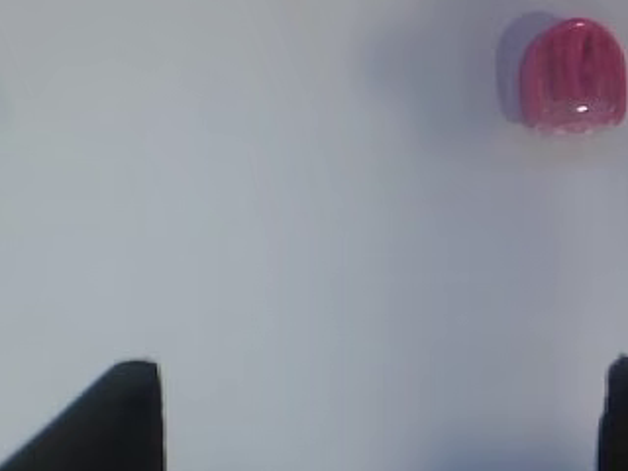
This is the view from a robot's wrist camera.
- How far is pixel (x=542, y=14) from where the picture was taken? Round it.
- That's 36 centimetres.
- How far is pixel (x=597, y=193) from where the picture was taken? Round it.
- That's 36 centimetres.
- How far is the pink translucent sharpener at (x=575, y=79) from where the picture was taken? Round it.
- That's 34 centimetres.
- How far is pixel (x=91, y=165) from where the picture was taken? Round it.
- That's 34 centimetres.
- How far is pixel (x=203, y=334) from where the picture was taken? Round it.
- That's 34 centimetres.
- How far is pixel (x=360, y=240) from where the picture was taken? Round it.
- That's 35 centimetres.
- Find the depth of pixel (x=446, y=428). Round it.
- 35 centimetres from the camera.
- How far is pixel (x=91, y=165) to pixel (x=203, y=334)? Round it.
- They're about 7 centimetres apart.
